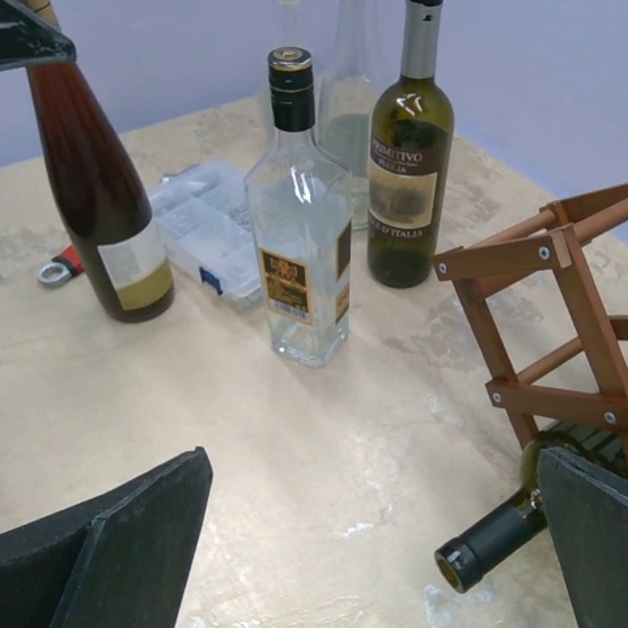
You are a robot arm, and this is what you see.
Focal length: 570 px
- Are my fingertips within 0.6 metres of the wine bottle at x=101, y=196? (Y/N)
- Y.
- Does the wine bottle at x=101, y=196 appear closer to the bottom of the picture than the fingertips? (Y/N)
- N.
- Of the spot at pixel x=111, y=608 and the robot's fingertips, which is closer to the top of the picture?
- The robot's fingertips.
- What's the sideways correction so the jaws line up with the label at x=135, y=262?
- 0.22 metres to the left.
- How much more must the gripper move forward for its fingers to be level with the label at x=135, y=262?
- 0.34 metres.
